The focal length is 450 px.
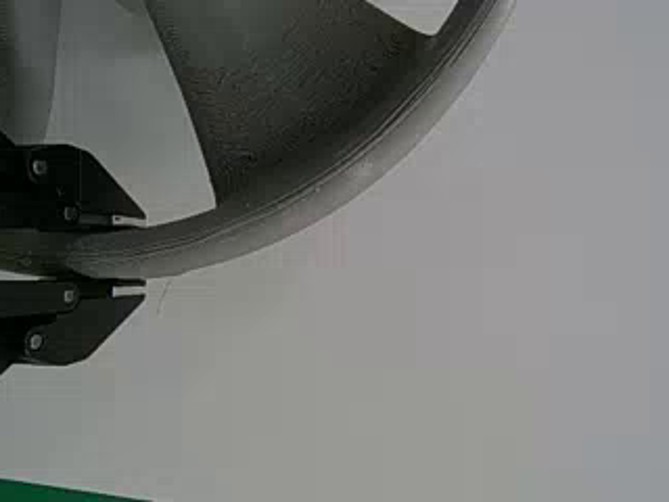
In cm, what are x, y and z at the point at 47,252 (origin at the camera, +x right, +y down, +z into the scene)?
(-7.9, 0.0, 12.2)

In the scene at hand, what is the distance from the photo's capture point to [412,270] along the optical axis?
0.25 meters

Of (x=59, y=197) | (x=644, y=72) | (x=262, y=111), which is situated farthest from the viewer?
(x=644, y=72)

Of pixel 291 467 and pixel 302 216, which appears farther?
pixel 291 467

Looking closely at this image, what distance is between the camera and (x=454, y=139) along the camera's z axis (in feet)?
0.82

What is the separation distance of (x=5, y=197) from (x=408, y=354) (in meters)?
0.20

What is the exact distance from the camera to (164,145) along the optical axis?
0.25 metres

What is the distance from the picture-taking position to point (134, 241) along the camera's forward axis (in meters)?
0.12

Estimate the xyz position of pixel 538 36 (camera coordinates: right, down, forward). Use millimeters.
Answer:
(111, -117, 247)

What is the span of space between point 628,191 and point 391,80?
0.18 metres

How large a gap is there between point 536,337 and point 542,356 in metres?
0.01

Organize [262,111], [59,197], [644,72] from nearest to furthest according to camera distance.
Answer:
[59,197] → [262,111] → [644,72]

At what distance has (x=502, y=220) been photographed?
25.1 centimetres

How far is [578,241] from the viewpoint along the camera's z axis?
251 mm

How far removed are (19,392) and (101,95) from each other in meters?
0.18

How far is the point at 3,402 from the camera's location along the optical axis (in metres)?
0.26

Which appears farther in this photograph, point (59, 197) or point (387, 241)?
point (387, 241)

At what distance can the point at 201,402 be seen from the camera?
0.26m

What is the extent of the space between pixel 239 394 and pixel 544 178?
21.0cm

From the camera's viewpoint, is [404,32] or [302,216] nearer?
[302,216]

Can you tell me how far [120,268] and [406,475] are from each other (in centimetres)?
20.9

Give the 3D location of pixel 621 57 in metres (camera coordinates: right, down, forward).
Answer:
(0.156, -0.105, 0.246)

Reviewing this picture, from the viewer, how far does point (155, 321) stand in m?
0.26
